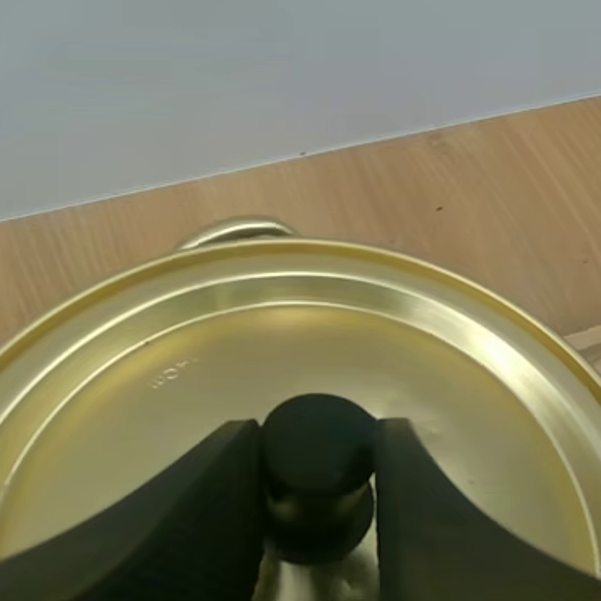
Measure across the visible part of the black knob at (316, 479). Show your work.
Real span ~ 3.5 cm
Endpoints: (314, 563), (320, 396)
Span in the image = sqrt((320 - 314)**2 + (563 - 396)**2) = 167 px
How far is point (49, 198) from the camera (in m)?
0.311
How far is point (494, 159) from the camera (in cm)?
35.9
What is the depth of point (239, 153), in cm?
33.1
